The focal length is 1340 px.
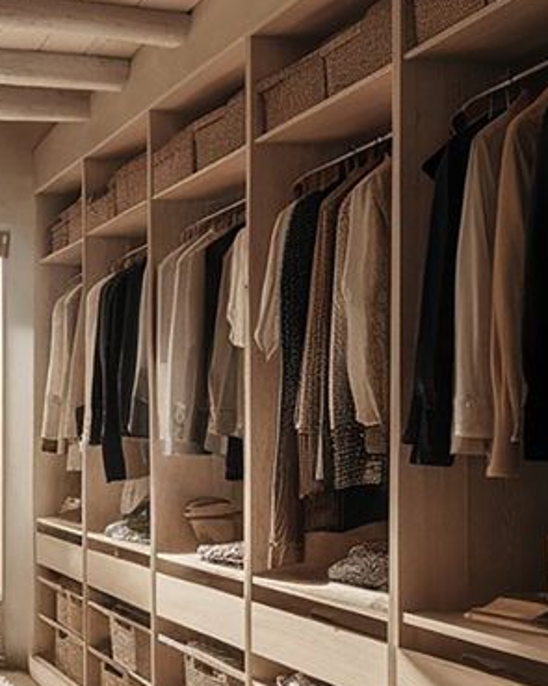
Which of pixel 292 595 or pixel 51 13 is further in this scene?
pixel 51 13

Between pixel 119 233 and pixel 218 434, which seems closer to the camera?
pixel 218 434

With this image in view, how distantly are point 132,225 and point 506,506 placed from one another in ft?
8.74

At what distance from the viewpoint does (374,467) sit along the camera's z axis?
3157 millimetres

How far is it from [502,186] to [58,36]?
2.67 metres

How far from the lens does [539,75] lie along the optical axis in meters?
3.00

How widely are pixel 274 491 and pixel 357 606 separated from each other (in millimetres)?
591

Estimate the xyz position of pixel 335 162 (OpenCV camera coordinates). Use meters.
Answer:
(0.15, -0.45, 3.47)

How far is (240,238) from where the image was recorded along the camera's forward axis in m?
3.95

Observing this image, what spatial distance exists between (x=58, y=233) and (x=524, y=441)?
4.08 meters

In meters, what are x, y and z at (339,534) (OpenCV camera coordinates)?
(0.18, 0.53, 3.70)

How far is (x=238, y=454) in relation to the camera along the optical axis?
3.88 meters

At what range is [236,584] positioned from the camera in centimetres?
412

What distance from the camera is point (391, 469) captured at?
2.89m

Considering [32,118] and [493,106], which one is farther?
[32,118]

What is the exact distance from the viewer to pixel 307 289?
345 cm

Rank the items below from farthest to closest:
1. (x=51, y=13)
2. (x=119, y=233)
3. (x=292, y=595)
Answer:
(x=119, y=233) > (x=51, y=13) > (x=292, y=595)

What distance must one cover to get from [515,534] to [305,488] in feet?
2.60

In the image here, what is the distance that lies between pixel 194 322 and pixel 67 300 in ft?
6.08

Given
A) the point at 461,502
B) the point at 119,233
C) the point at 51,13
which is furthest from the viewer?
the point at 119,233

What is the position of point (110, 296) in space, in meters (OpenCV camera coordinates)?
(-0.62, -0.17, 5.08)

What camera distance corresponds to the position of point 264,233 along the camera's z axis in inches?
147

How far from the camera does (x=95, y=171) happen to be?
18.5ft
